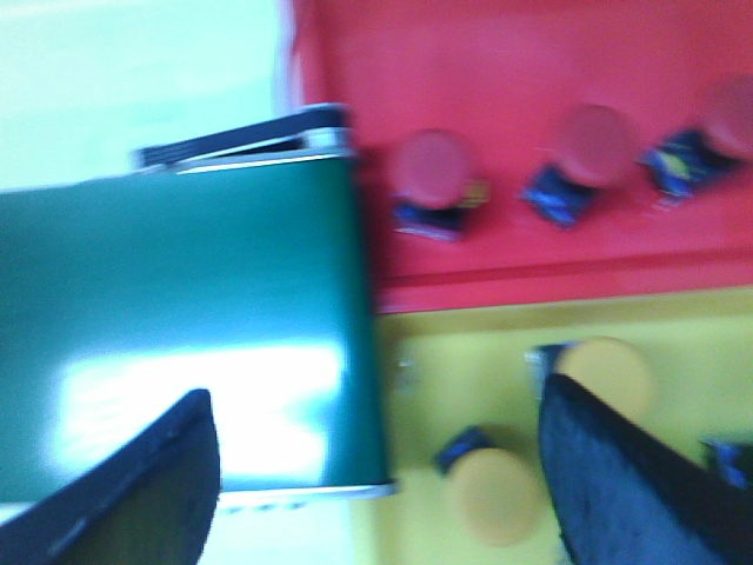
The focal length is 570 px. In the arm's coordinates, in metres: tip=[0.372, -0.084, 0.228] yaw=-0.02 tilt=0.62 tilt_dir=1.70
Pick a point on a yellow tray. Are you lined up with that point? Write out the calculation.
Yellow tray: at (471, 354)
Going straight down, the gripper lands at: (422, 422)
Error right in the image ≈ 0.029 m
Error up in the image ≈ 0.036 m
Image right, in the arm's axes = (cos(yaw), sin(yaw)) = (cos(-0.02), sin(-0.02)) = (1.000, -0.020)
Image up, in the arm's axes = (-sin(yaw), cos(yaw)) = (0.020, 1.000)
Move = error right × image right + error up × image up = 0.029 × (1.000, -0.020) + 0.036 × (0.020, 1.000) = (0.030, 0.035) m
Goal = tip + move = (0.372, -0.084) + (0.030, 0.035) = (0.402, -0.049) m
Length of the move = √(0.030² + 0.035²) = 0.046 m
Lined up (within 0.02 m)? 0.046 ≥ 0.02, so no
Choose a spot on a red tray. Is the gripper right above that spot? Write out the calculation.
Red tray: at (494, 71)
Going straight down, the gripper lands at: (422, 422)
Error right in the image ≈ 0.055 m
Error up in the image ≈ 0.204 m
Image right, in the arm's axes = (cos(yaw), sin(yaw)) = (cos(-0.02), sin(-0.02)) = (1.000, -0.020)
Image up, in the arm's axes = (-sin(yaw), cos(yaw)) = (0.020, 1.000)
Move = error right × image right + error up × image up = 0.055 × (1.000, -0.020) + 0.204 × (0.020, 1.000) = (0.059, 0.203) m
Goal = tip + move = (0.372, -0.084) + (0.059, 0.203) = (0.431, 0.119) m
Length of the move = √(0.059² + 0.203²) = 0.211 m
Lined up (within 0.02 m)? 0.211 ≥ 0.02, so no
